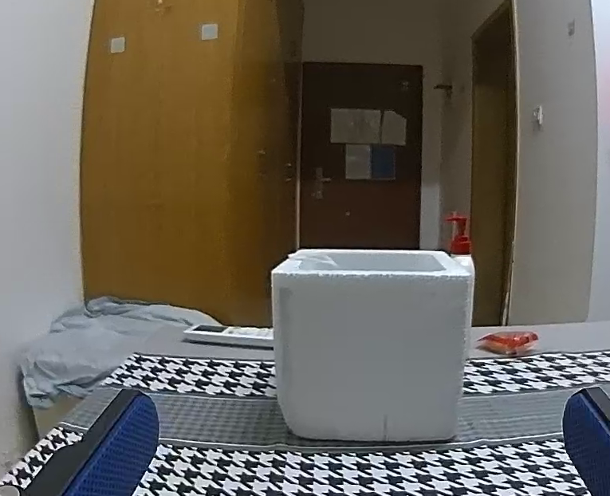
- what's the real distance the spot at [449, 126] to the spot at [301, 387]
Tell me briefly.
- Straight line: 3.6 m.
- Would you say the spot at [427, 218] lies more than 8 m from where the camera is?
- No
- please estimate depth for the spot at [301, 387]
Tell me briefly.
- Close to 0.4 m.
